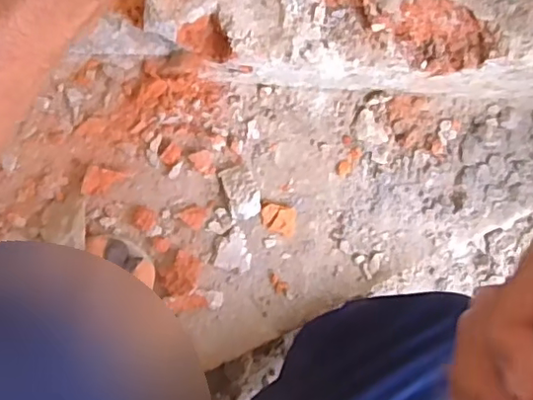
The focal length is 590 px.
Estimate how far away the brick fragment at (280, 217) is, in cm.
60.7
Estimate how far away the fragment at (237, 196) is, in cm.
59.5
